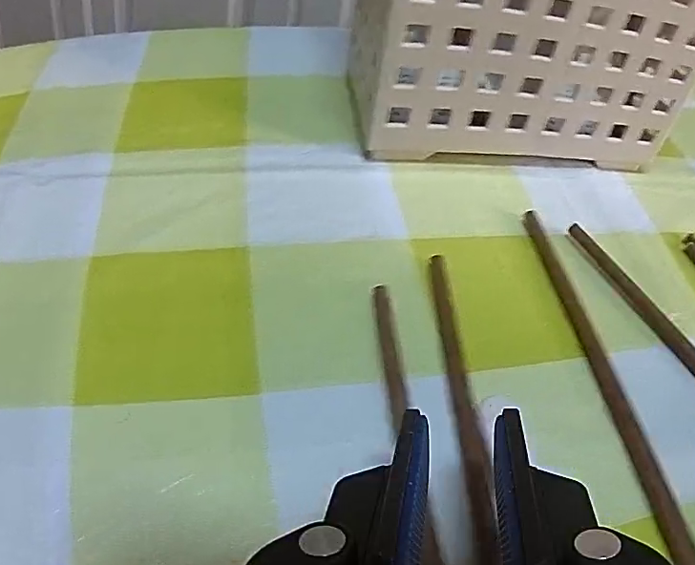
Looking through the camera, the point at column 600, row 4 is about 183 mm away.
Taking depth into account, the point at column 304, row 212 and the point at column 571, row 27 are 120 mm apart.
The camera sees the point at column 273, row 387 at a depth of 164 mm.
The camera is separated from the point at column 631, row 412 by 162 mm.
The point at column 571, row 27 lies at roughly 191 mm from the camera.
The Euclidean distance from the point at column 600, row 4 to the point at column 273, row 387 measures 173 mm.
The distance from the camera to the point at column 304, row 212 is 212 mm.
